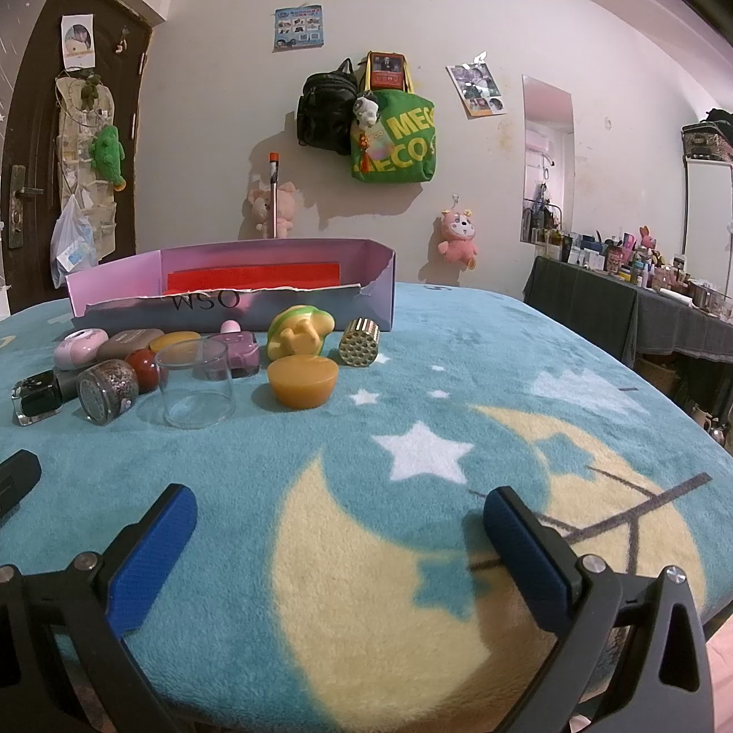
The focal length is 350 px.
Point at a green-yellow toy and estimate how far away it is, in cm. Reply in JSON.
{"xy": [300, 329], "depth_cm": 20.8}
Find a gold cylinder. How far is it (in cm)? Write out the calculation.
Location: (360, 339)
Edges: (340, 340), (377, 344)
Apparent span = √((377 − 340)² + (344 − 340)²) = 37 px
True span ≈ 2.4 cm
Distance from the camera = focal length × true span / apparent span = 350 × 2.4 / 37 = 22.7 cm
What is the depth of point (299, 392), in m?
0.168
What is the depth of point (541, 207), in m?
1.222
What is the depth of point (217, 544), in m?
0.098
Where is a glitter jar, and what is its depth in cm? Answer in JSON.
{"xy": [109, 385], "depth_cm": 15.2}
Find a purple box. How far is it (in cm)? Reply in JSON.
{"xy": [131, 299], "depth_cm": 24.9}
